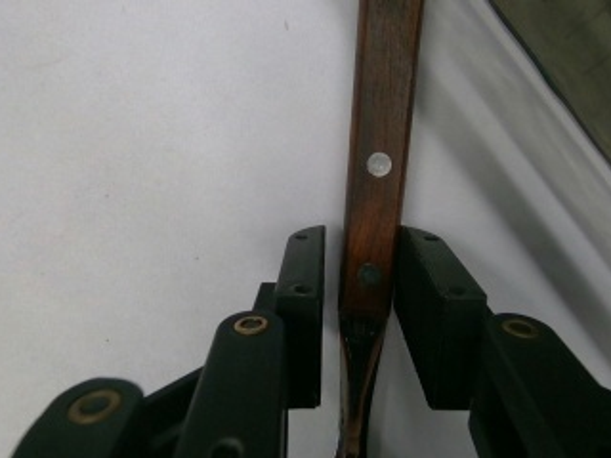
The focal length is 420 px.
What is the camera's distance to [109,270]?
11.2cm

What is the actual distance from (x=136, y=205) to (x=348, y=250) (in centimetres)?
5.9

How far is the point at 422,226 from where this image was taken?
0.341 feet

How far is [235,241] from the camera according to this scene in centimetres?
10.9

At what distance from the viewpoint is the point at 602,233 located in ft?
0.34

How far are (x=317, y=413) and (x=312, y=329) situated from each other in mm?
37

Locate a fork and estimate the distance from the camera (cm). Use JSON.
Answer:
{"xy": [382, 144], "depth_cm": 8.3}

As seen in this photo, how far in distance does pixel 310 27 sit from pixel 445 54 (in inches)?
1.39

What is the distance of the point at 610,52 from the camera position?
0.326 feet

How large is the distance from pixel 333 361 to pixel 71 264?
2.91 inches

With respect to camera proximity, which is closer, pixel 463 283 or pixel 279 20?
pixel 463 283

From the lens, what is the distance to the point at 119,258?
0.365 ft

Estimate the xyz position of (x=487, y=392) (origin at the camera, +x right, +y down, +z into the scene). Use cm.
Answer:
(2.9, 2.6, 6.5)

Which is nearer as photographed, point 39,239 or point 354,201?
point 354,201

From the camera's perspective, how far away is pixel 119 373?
0.369 ft

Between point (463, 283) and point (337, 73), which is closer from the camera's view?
point (463, 283)

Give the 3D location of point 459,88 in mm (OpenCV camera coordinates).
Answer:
(40, -36, 105)

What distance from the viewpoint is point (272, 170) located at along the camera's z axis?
0.355ft
